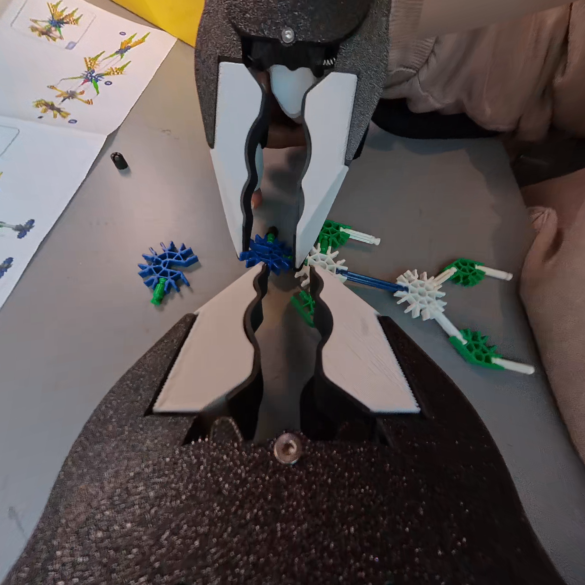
As far as I can tell, the blue connector seen at column 267, row 254 is 16.9 cm from the camera.
The distance of the blue connector seen at column 267, row 254 from the surface at column 500, row 111 is about 28.5 cm.
The distance from the camera to the surface at column 21, row 139 comes out to 19.8 cm.
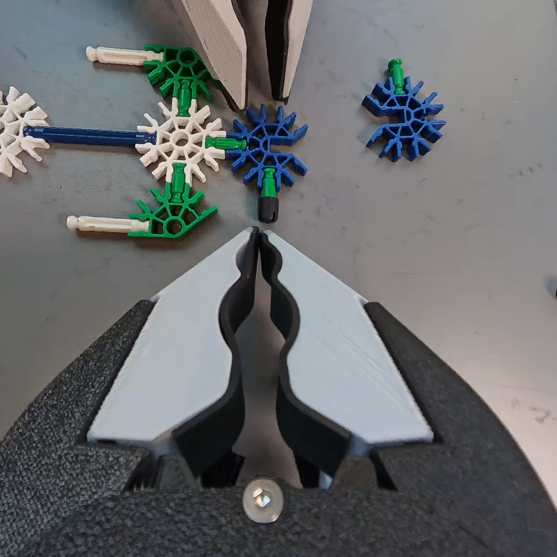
As far as I can tell, the blue connector seen at column 267, row 145 is 15.2 cm from the camera.
The distance of the blue connector seen at column 267, row 145 from the surface at column 241, row 310 is about 8.2 cm.
The distance from the camera to the dark blue rod seen at column 86, row 137 comes out to 14.5 cm.
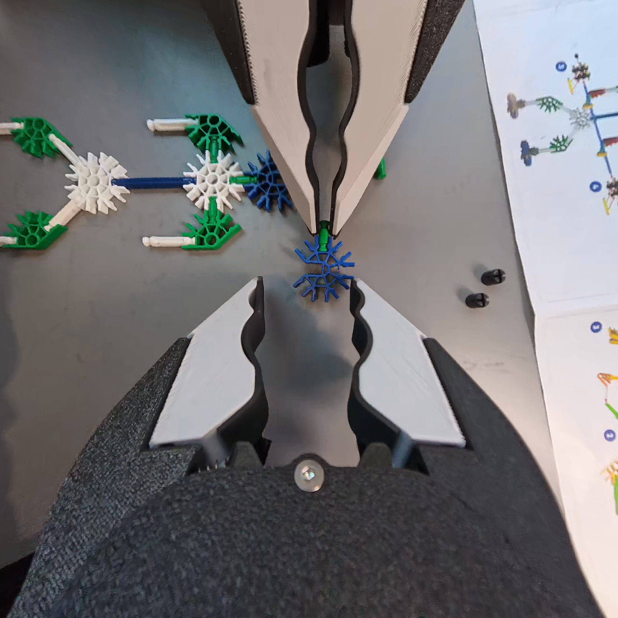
As far as I can tell, the surface at column 593, row 379 is 15.2 cm from the camera.
The distance of the instruction sheet seen at column 568, row 234 from the blue connector seen at column 323, row 267 is about 15.0 cm.
The distance from the camera to the blue connector seen at column 323, row 267 comes out to 15.0 cm.
